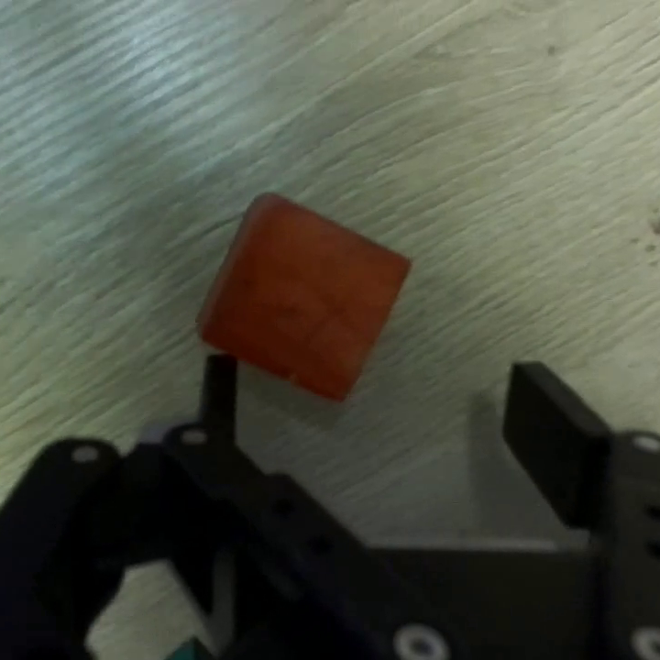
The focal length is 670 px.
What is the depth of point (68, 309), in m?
0.190
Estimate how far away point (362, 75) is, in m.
0.189
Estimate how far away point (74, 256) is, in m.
0.188
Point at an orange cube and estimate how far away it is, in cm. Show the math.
Location: (302, 294)
Opposite edges: (267, 370), (336, 223)
Apparent size = √((336 - 267)² + (370 - 223)²) = 162 px
True size ≈ 3.9 cm
Distance from the camera = focal length · true size / apparent size = 670 · 3.9 / 162 = 16.1 cm
